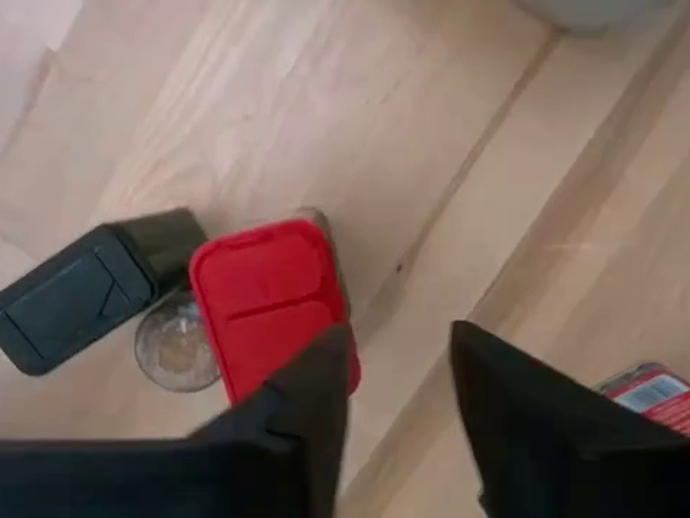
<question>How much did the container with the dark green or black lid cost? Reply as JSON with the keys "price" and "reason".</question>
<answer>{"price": null, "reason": "The photo doesn't show what it cost."}</answer>
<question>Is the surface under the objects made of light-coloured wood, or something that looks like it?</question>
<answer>Yes, it looks like light wood.</answer>
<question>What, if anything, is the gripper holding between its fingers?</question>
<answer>Nothing</answer>
<question>Please identify which of the red-lidded boxy spice tin @ 270,300 and the spot at pixel 439,248 is nearest the camera. Reply in plain English.</question>
<answer>The red-lidded boxy spice tin @ 270,300 is the nearer one.</answer>
<question>Find the depth of the spot at pixel 16,343. Reply in plain English.</question>
<answer>It's roughly 15.2 cm from the lens.</answer>
